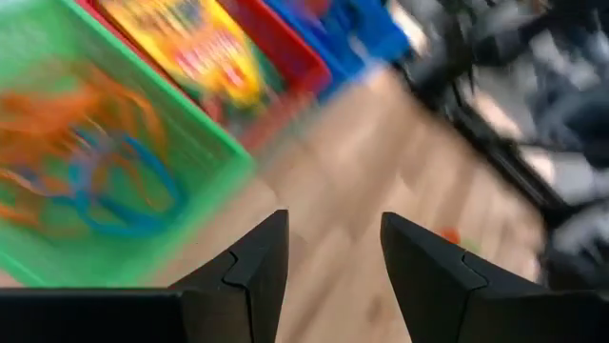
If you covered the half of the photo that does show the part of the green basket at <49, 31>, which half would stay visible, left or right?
Right
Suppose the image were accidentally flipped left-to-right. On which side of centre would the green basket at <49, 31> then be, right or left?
Right
